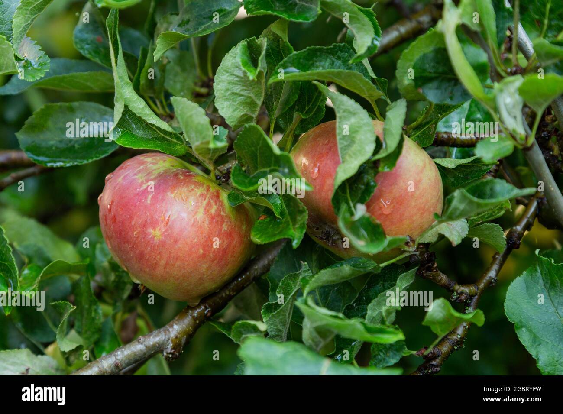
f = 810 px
### depth from camera for the leaf stem at x=196, y=57
19.9 inches

### In this picture, how far from the camera is the green leaf at x=295, y=361?
12.1 inches

### Can you tell how far the ripe apple at x=173, y=227 is from the camera?
14.5 inches

### Say the depth of pixel x=206, y=200.
14.8 inches

### What's the distance from my viewpoint to pixel x=130, y=116?
14.8 inches

### Pixel x=393, y=299 is how far from the camera?
14.0 inches

